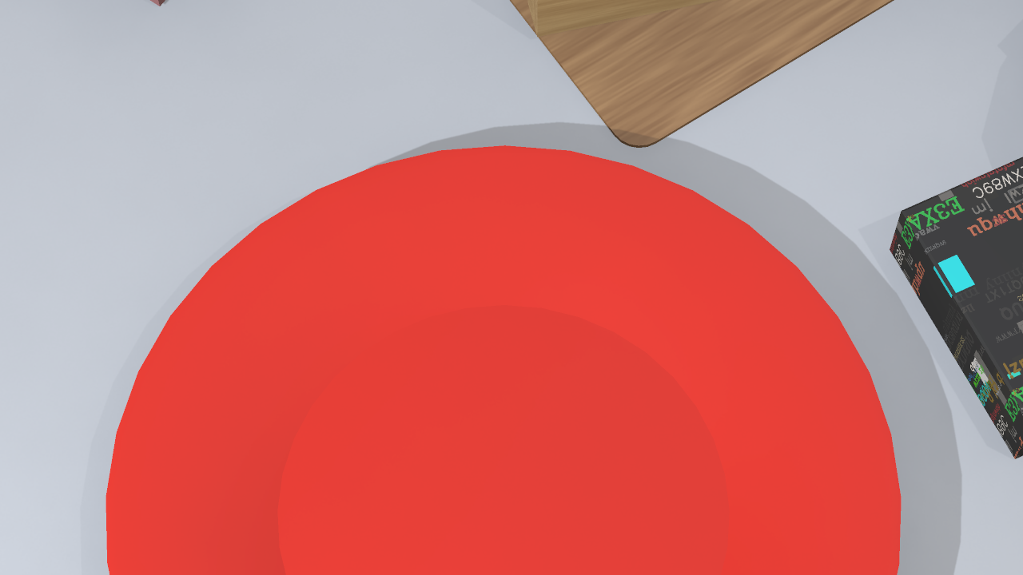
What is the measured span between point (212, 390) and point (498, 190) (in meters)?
0.12

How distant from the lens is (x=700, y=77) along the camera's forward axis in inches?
35.23

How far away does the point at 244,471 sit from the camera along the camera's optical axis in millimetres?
829

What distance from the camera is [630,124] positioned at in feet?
2.91

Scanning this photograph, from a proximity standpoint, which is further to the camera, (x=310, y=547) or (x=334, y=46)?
(x=334, y=46)

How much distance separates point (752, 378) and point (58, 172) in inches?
9.57

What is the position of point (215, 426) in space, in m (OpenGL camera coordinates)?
(-0.094, -0.044, -0.832)

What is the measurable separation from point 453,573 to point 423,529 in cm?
1.8

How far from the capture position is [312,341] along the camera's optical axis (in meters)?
0.85

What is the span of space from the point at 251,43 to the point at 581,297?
15.0 cm

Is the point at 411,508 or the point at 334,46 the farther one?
the point at 334,46

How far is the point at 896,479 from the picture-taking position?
81.9 cm

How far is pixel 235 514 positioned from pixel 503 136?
0.531ft

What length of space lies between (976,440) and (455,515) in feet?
0.55

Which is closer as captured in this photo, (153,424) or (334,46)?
(153,424)

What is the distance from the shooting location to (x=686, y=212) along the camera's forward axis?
2.817 ft

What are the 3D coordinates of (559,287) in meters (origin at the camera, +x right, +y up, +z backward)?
(0.016, 0.000, -0.857)

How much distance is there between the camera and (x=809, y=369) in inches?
32.95

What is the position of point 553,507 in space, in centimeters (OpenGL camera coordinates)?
(1.3, -6.9, -82.8)

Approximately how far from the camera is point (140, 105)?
0.89 meters

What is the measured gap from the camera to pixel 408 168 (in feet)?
2.84
